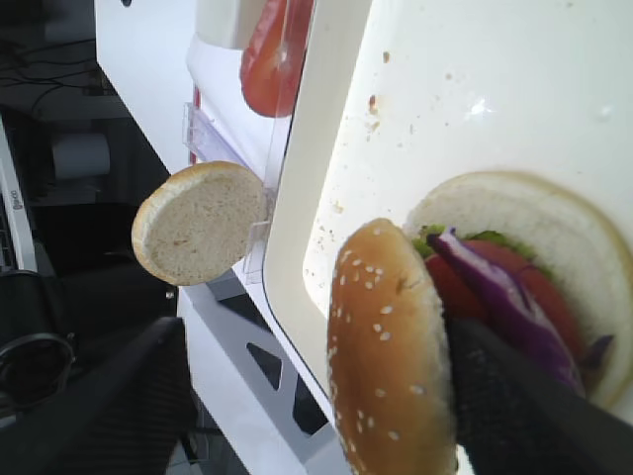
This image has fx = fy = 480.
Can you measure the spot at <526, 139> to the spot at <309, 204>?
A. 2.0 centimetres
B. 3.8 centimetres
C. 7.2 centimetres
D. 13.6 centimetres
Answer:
D
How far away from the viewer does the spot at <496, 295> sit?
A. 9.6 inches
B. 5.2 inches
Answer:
B
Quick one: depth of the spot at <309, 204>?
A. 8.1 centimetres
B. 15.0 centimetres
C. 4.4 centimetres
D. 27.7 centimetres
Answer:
D
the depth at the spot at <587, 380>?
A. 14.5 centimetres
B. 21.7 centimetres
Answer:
A
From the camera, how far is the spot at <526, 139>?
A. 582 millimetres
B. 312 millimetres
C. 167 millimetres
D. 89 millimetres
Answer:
C
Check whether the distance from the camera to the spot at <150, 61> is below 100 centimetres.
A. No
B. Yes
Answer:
B
